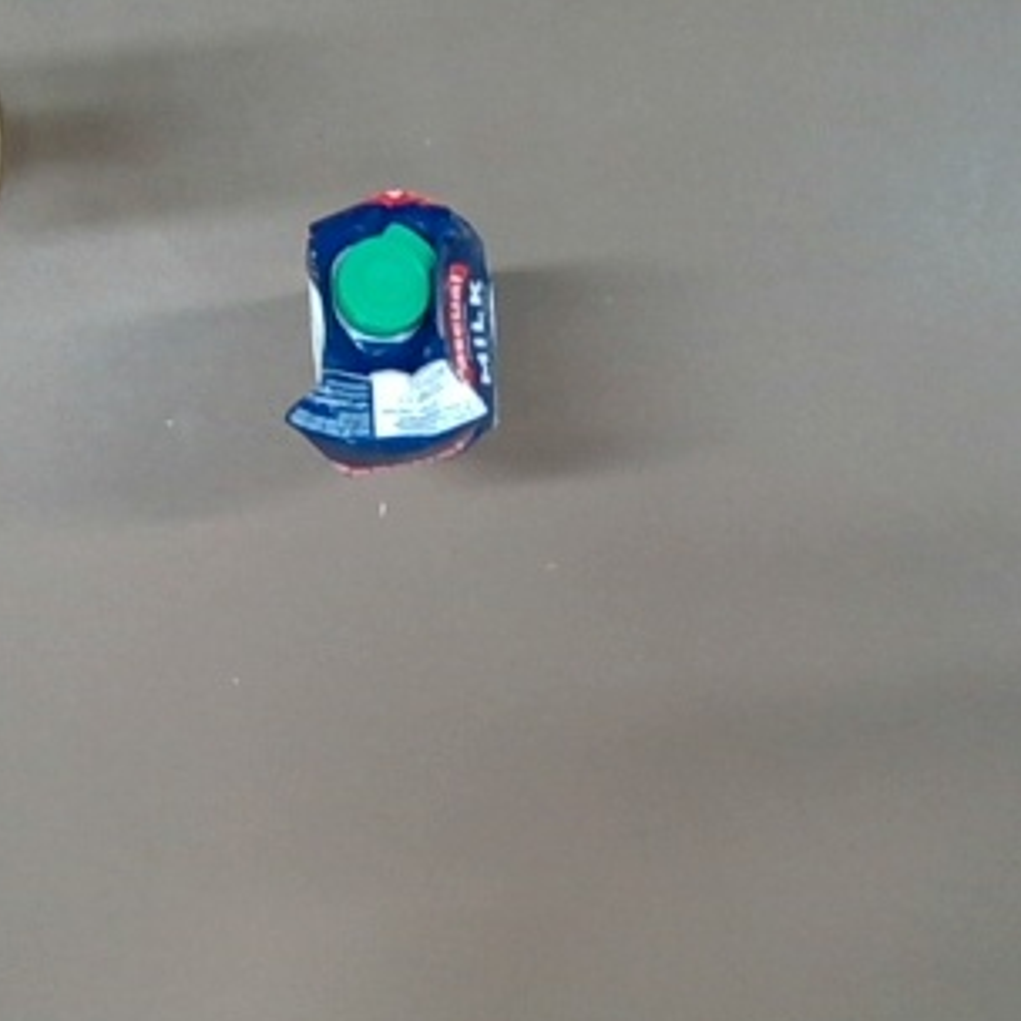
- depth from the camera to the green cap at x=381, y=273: 41.8 cm
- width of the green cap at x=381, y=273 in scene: 3.1 cm
